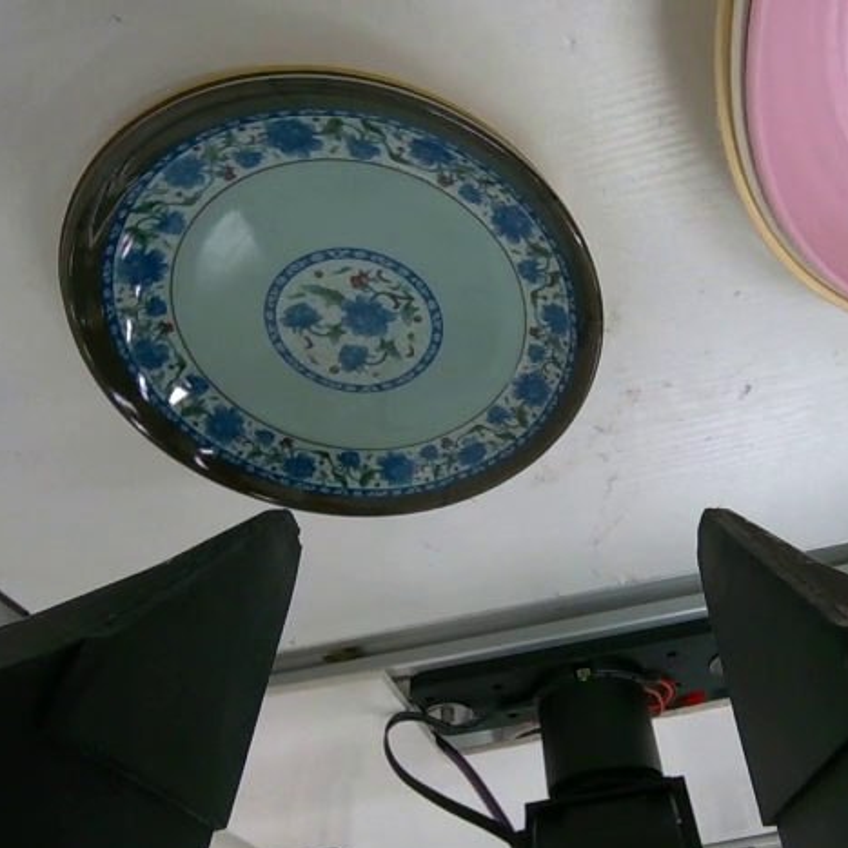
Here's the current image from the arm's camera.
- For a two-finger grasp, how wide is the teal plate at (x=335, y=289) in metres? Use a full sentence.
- Edge to edge, the teal plate at (x=335, y=289) spans 0.144 meters.
